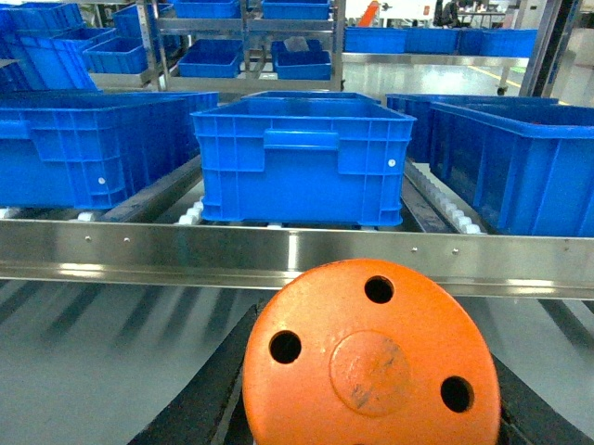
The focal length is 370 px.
**Question:** How far from the camera would you say the orange cap at (x=371, y=356) is? Tell me briefly.
**Answer:** From where the picture was taken, the orange cap at (x=371, y=356) is about 0.065 meters away.

**Question:** Guess how far the point at (x=230, y=191) is from the lens. Tell me briefly.
**Answer:** The range from the camera to the point at (x=230, y=191) is 0.559 meters.

**Question:** Find the distance between the point at (x=179, y=134) and the camera. Tell me briefly.
**Answer:** The point at (x=179, y=134) lies at roughly 0.896 meters from the camera.

